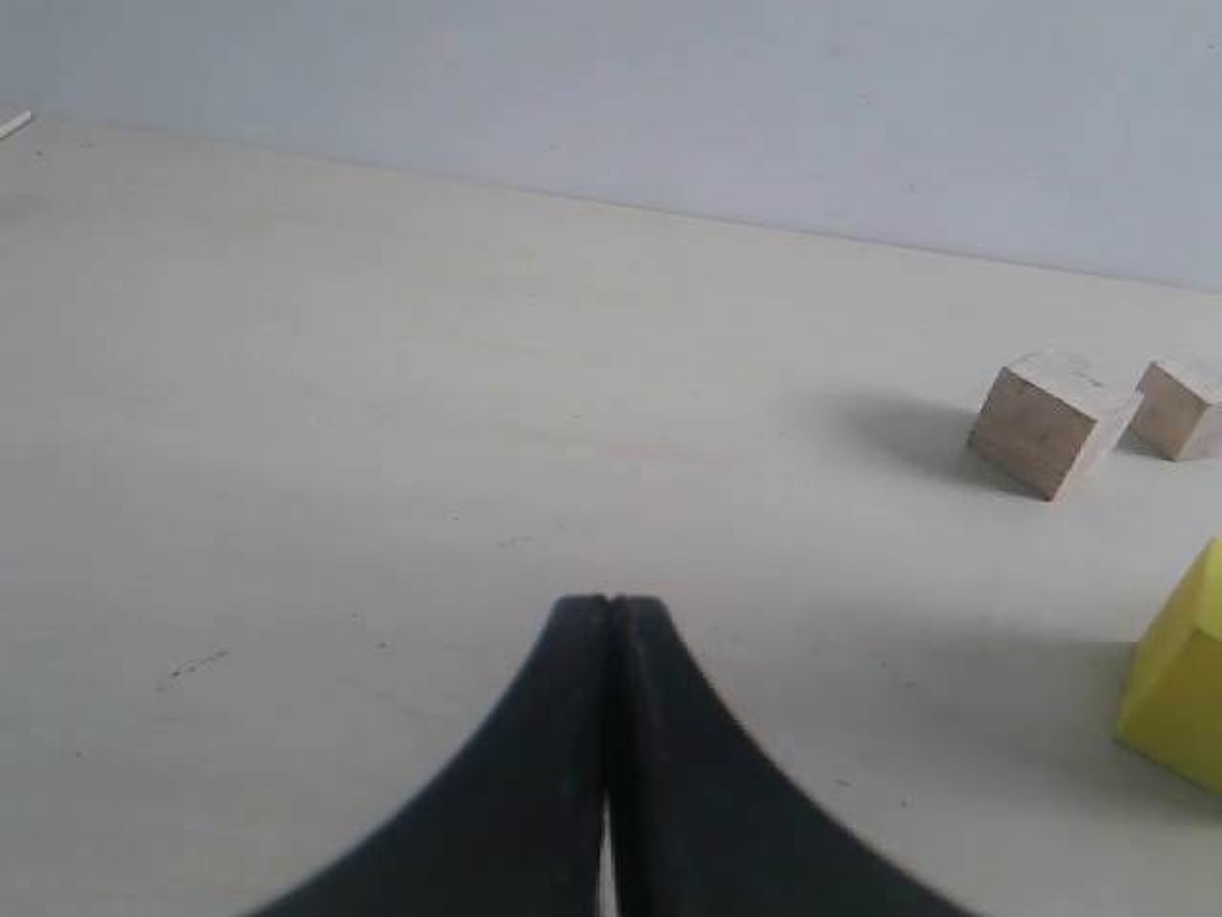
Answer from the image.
Starting at the small wooden cube seen at 1051,421 in the picture, would you move down or up to reach the yellow cube seen at 1173,696?
=> down
Fingers open to 120 millimeters. Is the small wooden cube seen at 1051,421 too wide for them? True or false?
=> false
